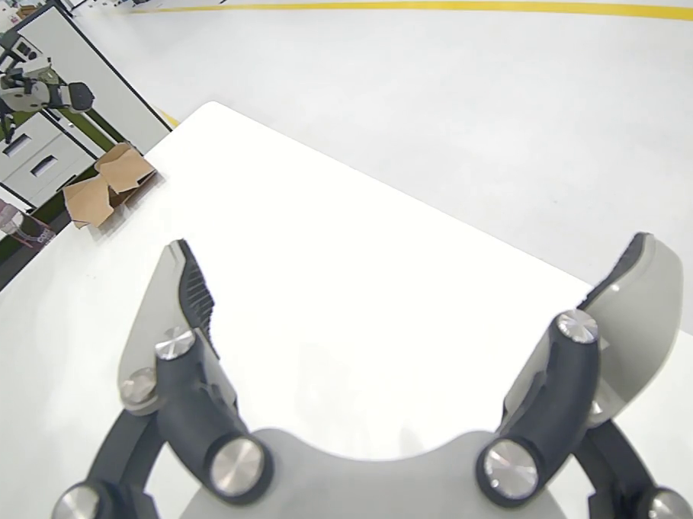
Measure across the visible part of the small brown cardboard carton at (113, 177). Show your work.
Physical size ≈ 14.8 cm
Edge pixels: (71, 216), (140, 154)
Apparent size = √((140 − 71)² + (216 − 154)²) = 93 px
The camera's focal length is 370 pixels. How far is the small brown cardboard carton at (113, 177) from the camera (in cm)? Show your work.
Distance from the camera = focal length × physical size / apparent size = 370 × 14.8 / 93 = 58.9 cm
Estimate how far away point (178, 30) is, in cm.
288.2
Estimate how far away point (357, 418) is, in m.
0.272
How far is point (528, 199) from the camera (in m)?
1.061
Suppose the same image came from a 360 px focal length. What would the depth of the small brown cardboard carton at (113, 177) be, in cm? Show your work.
Distance from the camera = focal length × physical size / apparent size = 360 × 14.8 / 93 = 57.3 cm
